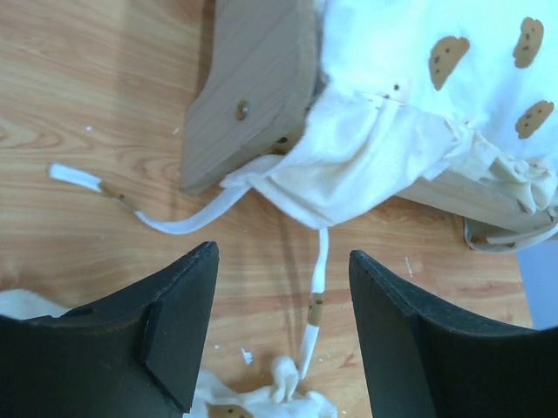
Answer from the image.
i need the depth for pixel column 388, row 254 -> 16.3 inches
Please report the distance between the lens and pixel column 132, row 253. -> 9.3 inches
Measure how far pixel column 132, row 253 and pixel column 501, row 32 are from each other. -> 12.6 inches
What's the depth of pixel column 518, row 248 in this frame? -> 18.8 inches
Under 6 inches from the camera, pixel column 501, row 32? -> Nope
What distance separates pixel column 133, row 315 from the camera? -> 2.8 inches
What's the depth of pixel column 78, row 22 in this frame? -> 9.9 inches
